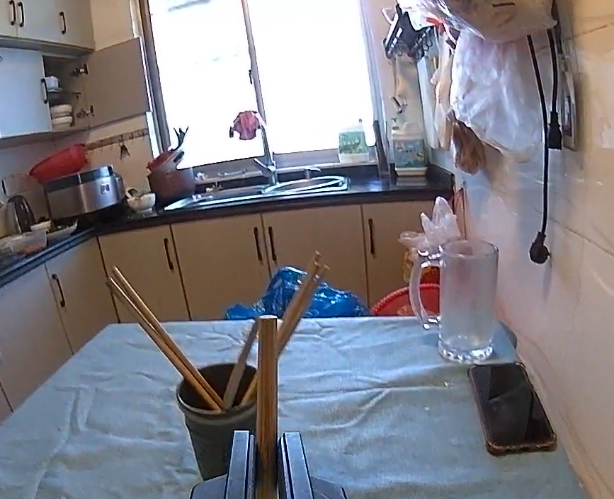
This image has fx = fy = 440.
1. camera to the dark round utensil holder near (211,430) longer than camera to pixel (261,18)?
No.
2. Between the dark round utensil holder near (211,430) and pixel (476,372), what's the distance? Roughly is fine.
351 millimetres.
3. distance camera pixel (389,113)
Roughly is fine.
1929 millimetres.
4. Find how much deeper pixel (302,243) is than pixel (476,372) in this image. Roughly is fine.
1118 millimetres.
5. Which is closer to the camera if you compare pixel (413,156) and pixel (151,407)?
Pixel (151,407).
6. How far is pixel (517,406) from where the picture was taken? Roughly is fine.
432 millimetres.
